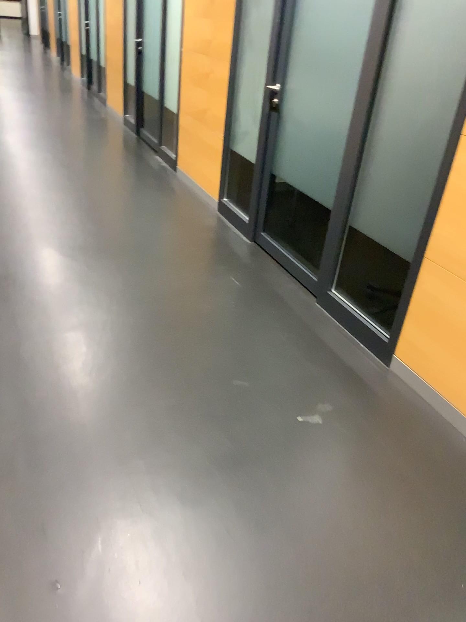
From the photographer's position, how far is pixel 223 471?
1.81m

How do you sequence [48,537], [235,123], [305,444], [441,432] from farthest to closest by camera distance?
1. [235,123]
2. [441,432]
3. [305,444]
4. [48,537]

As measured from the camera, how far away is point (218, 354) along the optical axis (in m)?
2.43

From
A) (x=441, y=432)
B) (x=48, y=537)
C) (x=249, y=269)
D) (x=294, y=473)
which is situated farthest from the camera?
(x=249, y=269)

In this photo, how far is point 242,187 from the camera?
4012 millimetres

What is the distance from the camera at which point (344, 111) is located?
8.92 ft

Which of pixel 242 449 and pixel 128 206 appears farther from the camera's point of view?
pixel 128 206

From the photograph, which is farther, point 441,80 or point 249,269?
point 249,269

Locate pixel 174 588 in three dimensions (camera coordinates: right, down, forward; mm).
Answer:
(-158, 781, 1423)

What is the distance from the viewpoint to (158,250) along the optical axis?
11.1 ft

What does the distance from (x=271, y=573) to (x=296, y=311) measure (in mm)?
1575

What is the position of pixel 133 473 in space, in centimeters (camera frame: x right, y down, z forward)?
(-34, 58, 176)

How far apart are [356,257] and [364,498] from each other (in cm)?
213

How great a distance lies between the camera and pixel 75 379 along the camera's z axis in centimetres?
215

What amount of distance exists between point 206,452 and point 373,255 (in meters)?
2.27

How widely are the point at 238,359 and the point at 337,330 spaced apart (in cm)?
61

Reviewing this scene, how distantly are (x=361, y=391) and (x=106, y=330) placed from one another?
1.23 meters

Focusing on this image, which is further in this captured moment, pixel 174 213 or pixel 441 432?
pixel 174 213

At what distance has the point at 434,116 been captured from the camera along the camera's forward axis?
81.5 inches

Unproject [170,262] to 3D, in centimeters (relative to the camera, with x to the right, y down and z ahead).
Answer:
(-39, -26, 324)

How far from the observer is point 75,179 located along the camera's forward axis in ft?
14.5

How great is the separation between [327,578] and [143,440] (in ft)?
2.57

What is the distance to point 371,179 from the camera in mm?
2498
